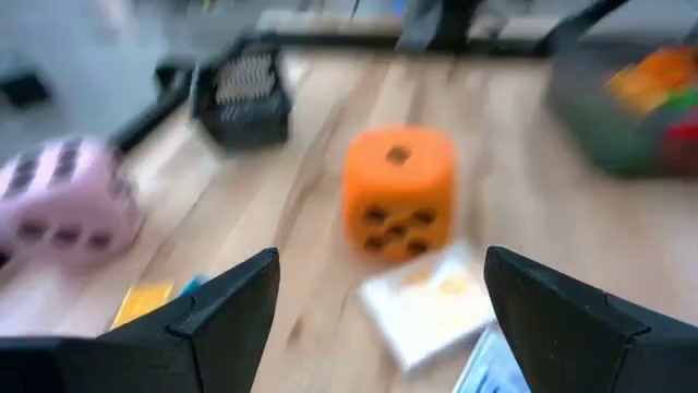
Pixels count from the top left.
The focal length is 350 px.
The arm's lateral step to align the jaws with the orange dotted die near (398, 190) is two centimetres to the right.
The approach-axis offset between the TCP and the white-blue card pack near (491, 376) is six centimetres.
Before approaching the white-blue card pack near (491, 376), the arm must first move seven centimetres to the right and eleven centimetres down.
